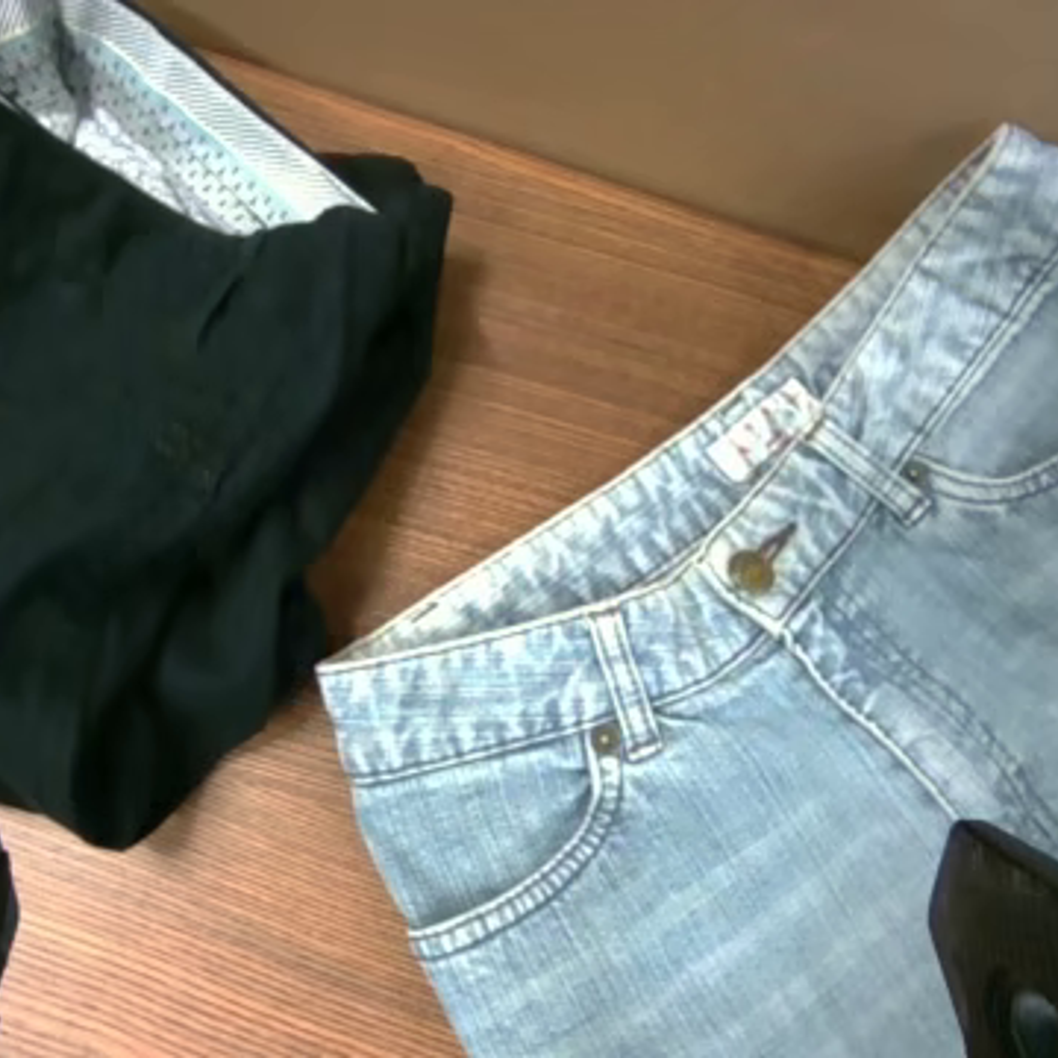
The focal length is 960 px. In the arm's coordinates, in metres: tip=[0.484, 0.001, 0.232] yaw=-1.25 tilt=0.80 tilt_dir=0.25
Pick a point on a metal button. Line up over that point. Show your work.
Metal button: pixel (750, 568)
Spot straight below the gripper: (426, 868)
Error right in the picture ≈ 0.116 m
Error up in the picture ≈ 0.104 m
Picture right, in the arm's axes = (cos(yaw), sin(yaw)) = (cos(-1.25), sin(-1.25)) = (0.315, -0.949)
Picture up, in the arm's axes = (-sin(yaw), cos(yaw)) = (0.949, 0.315)
Move = error right · picture right + error up · picture up = 0.116 · (0.315, -0.949) + 0.104 · (0.949, 0.315) = (0.135, -0.077) m
New position = tip + move = (0.484, 0.001) + (0.135, -0.077) = (0.619, -0.076) m
Distance to move = √(0.135² + (-0.077)²) = 0.155 m
Lined up to begin with (within 0.02 m)? 0.155 ≥ 0.02, so no
